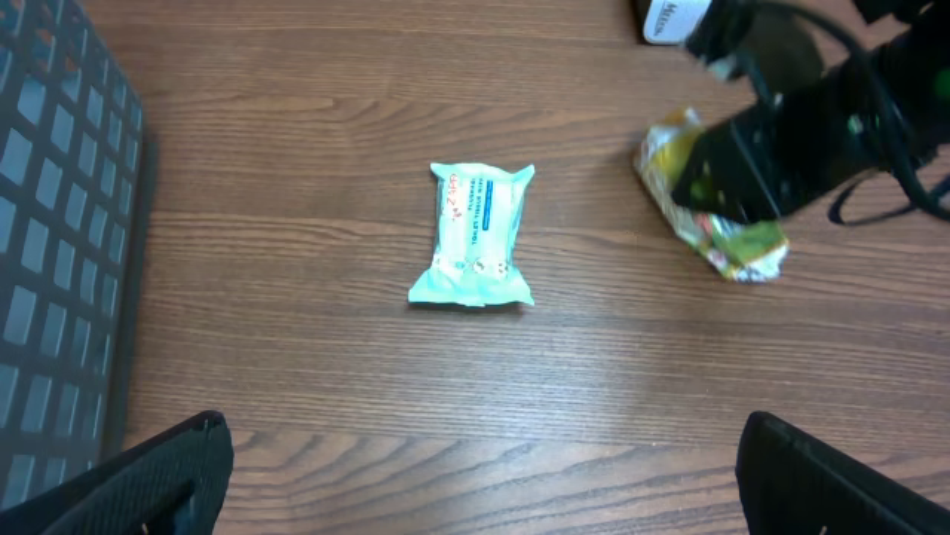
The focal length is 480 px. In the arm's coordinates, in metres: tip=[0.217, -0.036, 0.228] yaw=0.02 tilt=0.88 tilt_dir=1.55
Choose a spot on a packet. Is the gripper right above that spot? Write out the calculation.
Packet: pixel (472, 277)
Where the gripper would land: (452, 471)
Offset right in the picture ≈ 0.010 m
Offset up in the picture ≈ 0.126 m
Picture right, in the arm's axes = (cos(yaw), sin(yaw)) = (cos(0.02), sin(0.02)) = (1.000, 0.020)
Picture up, in the arm's axes = (-sin(yaw), cos(yaw)) = (-0.020, 1.000)
Move = offset right * picture right + offset up * picture up = 0.010 * (1.000, 0.020) + 0.126 * (-0.020, 1.000) = (0.007, 0.126) m
Target = tip + move = (0.217, -0.036) + (0.007, 0.126) = (0.224, 0.090) m
Distance to move = sqrt(0.007^2 + 0.126^2) = 0.126 m
Lined up (within 0.02 m)? 0.126 >= 0.02, so no
